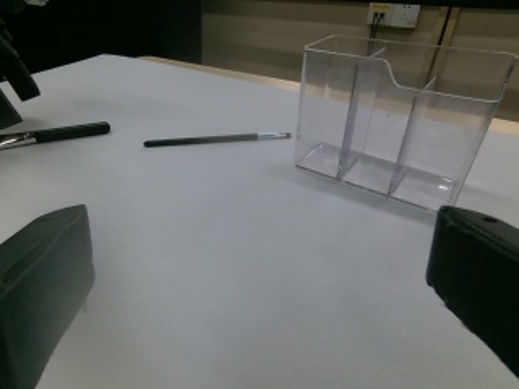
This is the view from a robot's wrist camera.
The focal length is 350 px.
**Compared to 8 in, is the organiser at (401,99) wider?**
no

